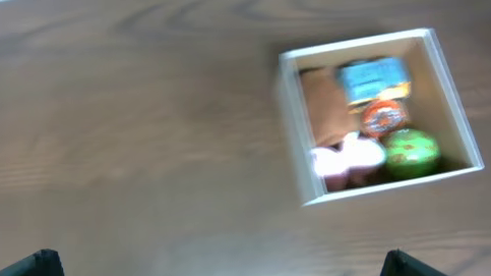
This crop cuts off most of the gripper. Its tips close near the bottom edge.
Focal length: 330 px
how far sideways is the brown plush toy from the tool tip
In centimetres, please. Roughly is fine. right 15 centimeters
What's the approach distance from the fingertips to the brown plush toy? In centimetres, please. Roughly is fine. 32 centimeters
